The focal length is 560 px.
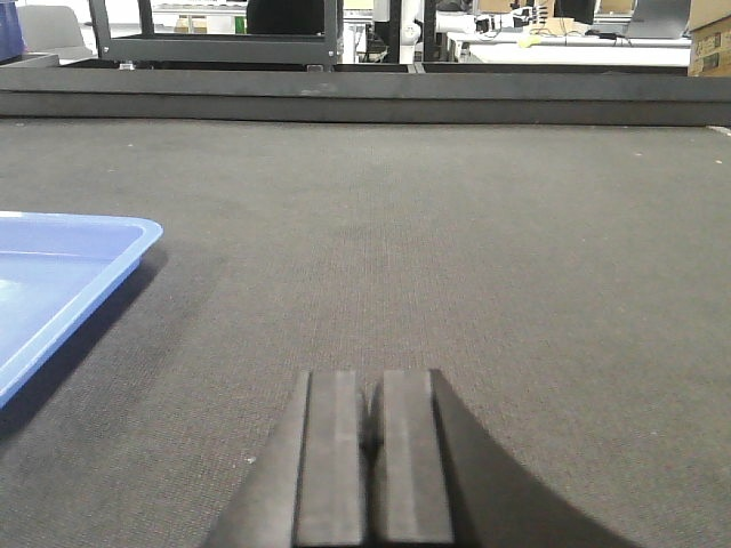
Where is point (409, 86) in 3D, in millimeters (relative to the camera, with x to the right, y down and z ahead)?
(73, -274, 915)

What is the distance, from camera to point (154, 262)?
19.24 inches

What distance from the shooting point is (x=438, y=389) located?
0.103 metres

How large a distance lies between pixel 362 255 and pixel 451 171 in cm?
26.3

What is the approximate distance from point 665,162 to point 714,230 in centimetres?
23.2

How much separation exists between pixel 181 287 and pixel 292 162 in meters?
0.337

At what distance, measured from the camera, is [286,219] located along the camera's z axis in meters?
0.581

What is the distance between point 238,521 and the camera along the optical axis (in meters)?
0.072

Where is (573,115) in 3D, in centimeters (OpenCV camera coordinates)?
(33.9, -22.5, 91.7)

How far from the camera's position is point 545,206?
61.1cm

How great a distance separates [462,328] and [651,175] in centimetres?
44.3

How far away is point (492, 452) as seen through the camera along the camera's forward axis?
0.276 feet

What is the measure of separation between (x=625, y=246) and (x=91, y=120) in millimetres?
849

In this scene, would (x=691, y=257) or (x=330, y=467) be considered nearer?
(x=330, y=467)

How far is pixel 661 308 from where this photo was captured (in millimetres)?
426

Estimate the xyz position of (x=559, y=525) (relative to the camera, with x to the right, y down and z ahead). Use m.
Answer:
(0.023, 0.032, 0.067)

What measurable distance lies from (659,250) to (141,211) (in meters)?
0.509

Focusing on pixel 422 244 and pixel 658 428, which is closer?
pixel 658 428

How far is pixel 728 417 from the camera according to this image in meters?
0.303

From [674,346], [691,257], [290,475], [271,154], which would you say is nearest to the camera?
[290,475]

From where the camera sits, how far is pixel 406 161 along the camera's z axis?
75.4cm

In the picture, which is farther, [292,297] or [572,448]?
[292,297]

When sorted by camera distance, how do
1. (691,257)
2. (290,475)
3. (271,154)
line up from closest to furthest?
(290,475) < (691,257) < (271,154)
